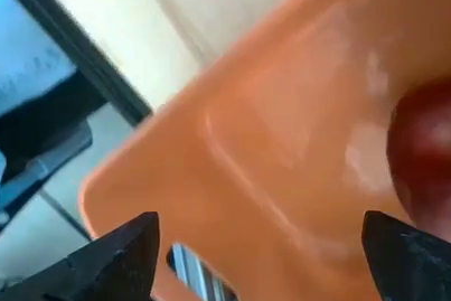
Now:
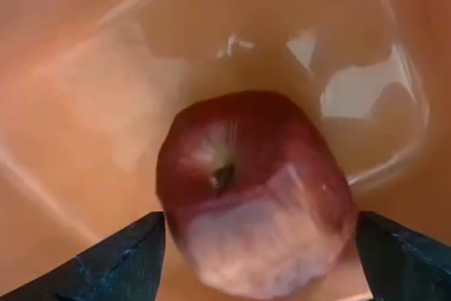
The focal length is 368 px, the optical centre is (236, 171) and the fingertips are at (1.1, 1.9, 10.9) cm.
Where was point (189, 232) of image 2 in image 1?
[444, 209]
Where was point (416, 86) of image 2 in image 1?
out of view
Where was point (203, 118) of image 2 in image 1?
[437, 99]
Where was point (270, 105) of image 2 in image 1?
out of view
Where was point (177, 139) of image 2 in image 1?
[409, 123]
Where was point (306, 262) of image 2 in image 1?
out of view
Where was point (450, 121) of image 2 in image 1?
out of view
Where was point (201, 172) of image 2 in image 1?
[442, 154]
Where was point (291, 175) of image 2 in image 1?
out of view
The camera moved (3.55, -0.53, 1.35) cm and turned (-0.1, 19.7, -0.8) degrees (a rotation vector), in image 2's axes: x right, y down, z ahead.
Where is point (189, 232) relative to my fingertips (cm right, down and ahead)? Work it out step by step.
Match in image 1: (444, 209)
Lens distortion: small
With the camera's turn undone = (444, 209) rotated by (0.1, -19.7, 0.8) degrees = (299, 206)
Parallax in x = 299 − 189 = 110 px
Pixels from centre = 299 − 236 = 63 px
Depth = (focal length × move right − pixels from centre × move ahead) / parallax = (368 × 3.55 − 63 × 1.35) / 110 = (1306.4 − 85.05) / 110 = 1221.35 / 110 = 11.1 cm
Right of the camera = (x − centre x) × depth / focal length = (189 − 236) × 11.1 / 368 = -1.4 cm
Down from the camera = (y − centre y) × depth / focal length = (232 − 171) × 11.1 / 368 = 1.8 cm
Offset = (right, down, depth) − fingertips = (-1.4, 1.8, 11.1) − (1.1, 1.9, 10.9) = (-2.5, -0.1, 0.2) cm
Between the fingers? maybe
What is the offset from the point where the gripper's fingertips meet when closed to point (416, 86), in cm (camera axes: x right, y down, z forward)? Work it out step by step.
Match in image 1: out of view, so can't triangulate
Estimated depth ≈ 14.3 cm
Right of the camera = (x − centre x) × depth / focal length = (416 − 236) × 14.3 / 368 = 7.0 cm
Down from the camera = (y − centre y) × depth / focal length = (86 − 171) × 14.3 / 368 = -3.3 cm
Offset = (right, down, depth) − fingertips = (7.0, -3.3, 14.3) − (1.1, 1.9, 10.9) = (5.9, -5.2, 3.4) cm
Between the fingers? no
